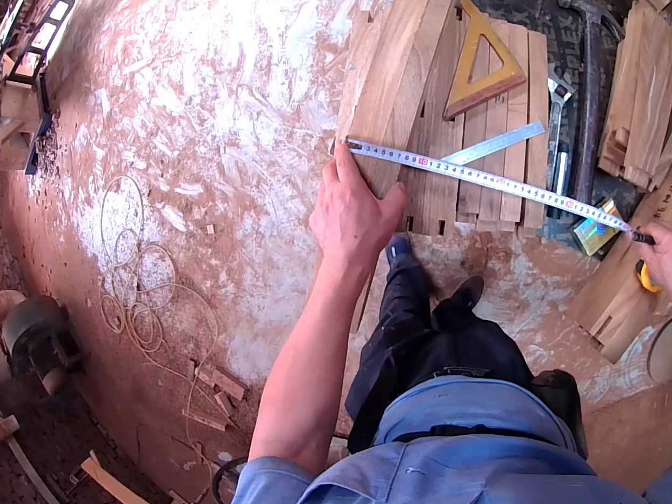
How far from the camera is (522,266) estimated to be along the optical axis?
1117 mm

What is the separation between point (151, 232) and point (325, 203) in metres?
1.48

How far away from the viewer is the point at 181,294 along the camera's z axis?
4.966 feet

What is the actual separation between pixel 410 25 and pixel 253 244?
44.86 inches

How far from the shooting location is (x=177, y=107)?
1.35 metres

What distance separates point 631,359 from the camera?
99.3 centimetres

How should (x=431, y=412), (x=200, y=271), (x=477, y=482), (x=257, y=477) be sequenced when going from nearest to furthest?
1. (x=477, y=482)
2. (x=257, y=477)
3. (x=431, y=412)
4. (x=200, y=271)

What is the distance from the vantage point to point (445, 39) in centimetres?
40.7

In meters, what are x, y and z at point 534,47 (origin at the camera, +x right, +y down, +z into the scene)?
(0.286, -0.318, 0.369)

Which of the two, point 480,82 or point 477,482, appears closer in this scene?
point 477,482

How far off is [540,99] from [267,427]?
1.818 ft

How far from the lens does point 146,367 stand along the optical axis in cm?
166.7

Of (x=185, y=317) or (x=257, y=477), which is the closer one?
(x=257, y=477)

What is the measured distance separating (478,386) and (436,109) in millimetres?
382

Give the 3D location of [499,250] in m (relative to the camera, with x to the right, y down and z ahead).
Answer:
(0.601, -0.002, 1.129)

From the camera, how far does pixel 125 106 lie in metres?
1.43

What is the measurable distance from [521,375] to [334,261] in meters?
0.36

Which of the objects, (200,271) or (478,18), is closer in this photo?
(478,18)

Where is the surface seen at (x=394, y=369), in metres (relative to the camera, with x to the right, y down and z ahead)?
(0.089, 0.193, 0.517)

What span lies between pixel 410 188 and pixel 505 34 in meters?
0.29

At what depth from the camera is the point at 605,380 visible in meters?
1.04

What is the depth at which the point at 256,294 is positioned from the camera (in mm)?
1422

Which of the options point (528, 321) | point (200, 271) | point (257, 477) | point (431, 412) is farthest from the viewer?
point (200, 271)
